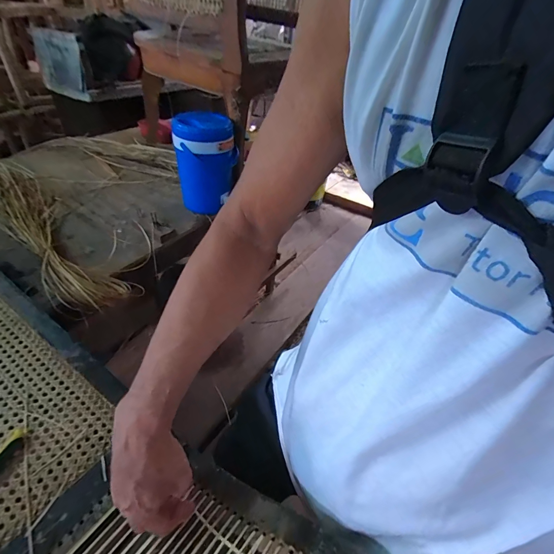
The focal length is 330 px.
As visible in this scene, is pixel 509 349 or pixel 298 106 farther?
pixel 298 106

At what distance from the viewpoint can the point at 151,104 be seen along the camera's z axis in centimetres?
126.9

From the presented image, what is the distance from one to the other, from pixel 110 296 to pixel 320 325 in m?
0.598

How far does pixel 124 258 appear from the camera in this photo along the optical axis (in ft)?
2.691

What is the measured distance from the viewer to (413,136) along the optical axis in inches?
6.80

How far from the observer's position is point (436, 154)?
15.6 centimetres

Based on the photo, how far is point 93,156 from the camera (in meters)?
1.164

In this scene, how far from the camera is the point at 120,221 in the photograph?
3.134 feet

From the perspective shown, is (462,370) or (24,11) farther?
(24,11)

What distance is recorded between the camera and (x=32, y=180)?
3.396 ft

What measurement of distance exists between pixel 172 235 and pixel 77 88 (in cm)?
114.6

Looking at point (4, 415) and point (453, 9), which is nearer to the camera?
point (453, 9)

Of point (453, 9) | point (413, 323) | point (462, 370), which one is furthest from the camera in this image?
point (413, 323)

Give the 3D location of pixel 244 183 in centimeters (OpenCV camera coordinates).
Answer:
(-3.0, -8.9, 30.8)

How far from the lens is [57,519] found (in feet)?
1.265

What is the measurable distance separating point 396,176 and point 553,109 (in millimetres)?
79

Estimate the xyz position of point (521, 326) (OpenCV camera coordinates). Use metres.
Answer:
(0.117, 0.024, 0.155)

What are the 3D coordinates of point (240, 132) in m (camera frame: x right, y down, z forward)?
(-0.107, -0.418, 0.942)

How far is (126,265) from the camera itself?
80.9 centimetres

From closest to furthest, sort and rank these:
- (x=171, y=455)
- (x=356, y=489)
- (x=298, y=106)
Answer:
(x=298, y=106) → (x=356, y=489) → (x=171, y=455)

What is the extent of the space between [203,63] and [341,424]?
954mm

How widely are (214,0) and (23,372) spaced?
89.4cm

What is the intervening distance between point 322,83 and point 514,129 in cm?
13.4
